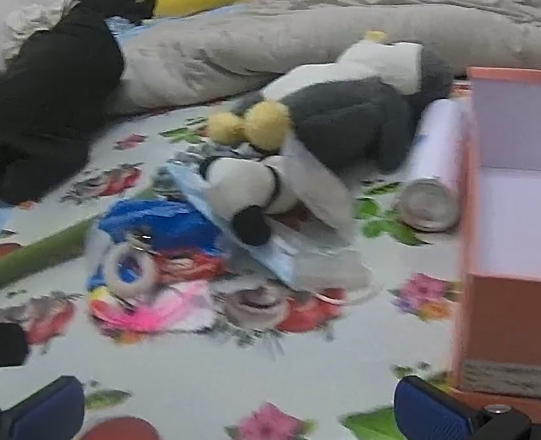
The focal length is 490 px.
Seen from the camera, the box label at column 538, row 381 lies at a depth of 9.1 in.
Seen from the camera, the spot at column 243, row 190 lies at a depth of 16.3 in.
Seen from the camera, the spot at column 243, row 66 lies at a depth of 31.2 in.
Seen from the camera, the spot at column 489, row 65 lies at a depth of 27.8 in.
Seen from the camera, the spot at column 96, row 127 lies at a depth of 32.2 in.
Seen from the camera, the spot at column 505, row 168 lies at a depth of 20.0 in.
